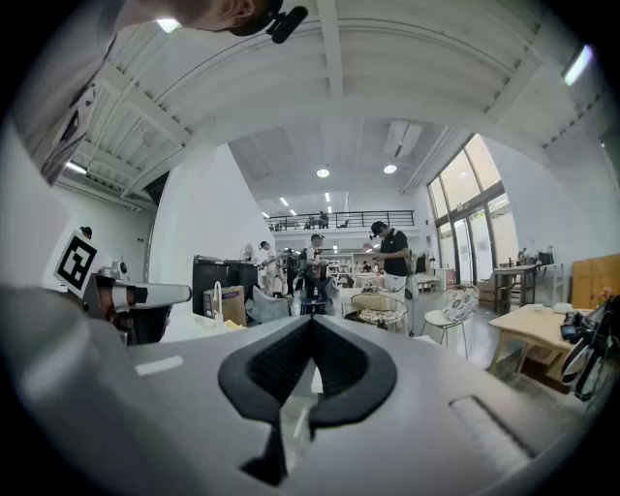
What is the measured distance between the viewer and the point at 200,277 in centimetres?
145.5

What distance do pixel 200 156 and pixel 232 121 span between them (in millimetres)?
532

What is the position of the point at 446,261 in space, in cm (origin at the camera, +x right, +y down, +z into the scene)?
(476.6, 61.8, 419.8)

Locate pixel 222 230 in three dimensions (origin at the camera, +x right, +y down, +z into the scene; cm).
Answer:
(-179.5, -27.3, 257.5)

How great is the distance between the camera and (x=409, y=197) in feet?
19.31

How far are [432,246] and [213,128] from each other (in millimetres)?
6892

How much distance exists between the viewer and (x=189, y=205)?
1.21 m

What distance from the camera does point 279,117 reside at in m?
1.15

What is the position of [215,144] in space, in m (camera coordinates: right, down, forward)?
(-1.140, -1.149, 1.305)

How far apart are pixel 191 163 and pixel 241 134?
2.022 feet

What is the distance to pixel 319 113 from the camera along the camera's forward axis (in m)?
1.10

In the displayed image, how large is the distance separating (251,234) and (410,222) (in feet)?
20.35

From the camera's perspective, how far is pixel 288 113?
3.685ft

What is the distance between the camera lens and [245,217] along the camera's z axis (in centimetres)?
351.8

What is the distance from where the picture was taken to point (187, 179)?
1128 mm

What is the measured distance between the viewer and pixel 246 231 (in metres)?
3.54
